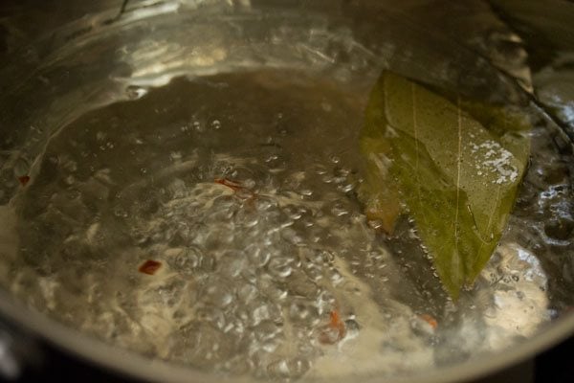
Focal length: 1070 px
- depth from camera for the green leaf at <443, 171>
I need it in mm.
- 276 mm
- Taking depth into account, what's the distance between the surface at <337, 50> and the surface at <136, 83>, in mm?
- 59 mm
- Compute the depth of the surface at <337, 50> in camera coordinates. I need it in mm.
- 310 mm
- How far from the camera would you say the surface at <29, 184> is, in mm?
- 264 mm
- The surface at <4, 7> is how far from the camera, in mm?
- 285 mm
